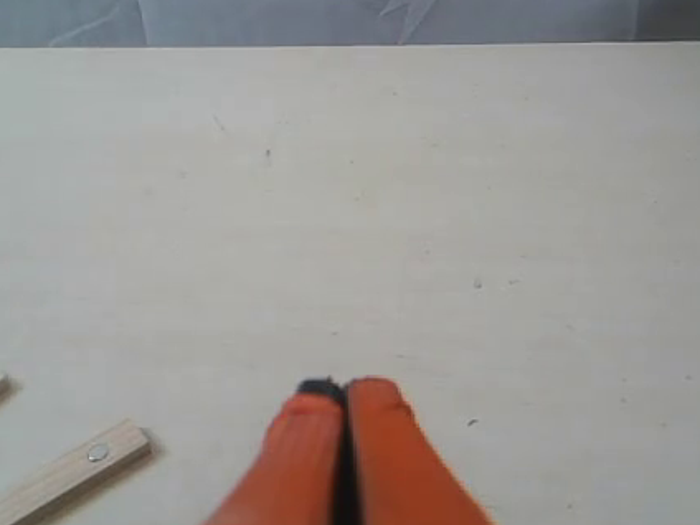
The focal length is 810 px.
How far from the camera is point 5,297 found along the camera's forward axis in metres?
0.42

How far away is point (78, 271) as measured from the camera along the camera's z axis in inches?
17.25

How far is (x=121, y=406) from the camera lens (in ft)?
1.18

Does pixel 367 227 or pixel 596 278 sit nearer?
pixel 596 278

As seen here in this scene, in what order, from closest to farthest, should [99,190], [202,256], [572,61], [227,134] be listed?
[202,256], [99,190], [227,134], [572,61]

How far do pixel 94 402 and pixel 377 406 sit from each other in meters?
0.28

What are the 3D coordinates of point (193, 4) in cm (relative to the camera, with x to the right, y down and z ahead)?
(-15.5, -25.7, 79.9)

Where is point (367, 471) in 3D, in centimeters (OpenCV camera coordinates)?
(0.2, 2.3, 9.1)

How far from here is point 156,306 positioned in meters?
0.41

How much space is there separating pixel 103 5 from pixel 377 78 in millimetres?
343

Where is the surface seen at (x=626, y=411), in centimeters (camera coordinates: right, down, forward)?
(11.6, 6.3, 34.8)

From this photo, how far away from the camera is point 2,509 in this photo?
1.033 ft

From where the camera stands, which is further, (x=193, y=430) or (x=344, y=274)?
(x=344, y=274)

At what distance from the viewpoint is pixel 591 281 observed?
417 mm

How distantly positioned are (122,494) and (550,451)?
17.0 centimetres

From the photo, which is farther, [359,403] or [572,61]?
[572,61]

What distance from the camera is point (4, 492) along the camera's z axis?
0.32m

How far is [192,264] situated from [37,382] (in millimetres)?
101

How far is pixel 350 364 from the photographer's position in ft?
1.23

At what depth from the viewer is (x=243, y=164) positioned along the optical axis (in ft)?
1.73

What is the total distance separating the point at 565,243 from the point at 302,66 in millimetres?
299

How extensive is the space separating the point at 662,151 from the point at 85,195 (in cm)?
36.6

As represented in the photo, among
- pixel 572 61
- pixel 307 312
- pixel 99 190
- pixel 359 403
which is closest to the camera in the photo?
pixel 359 403
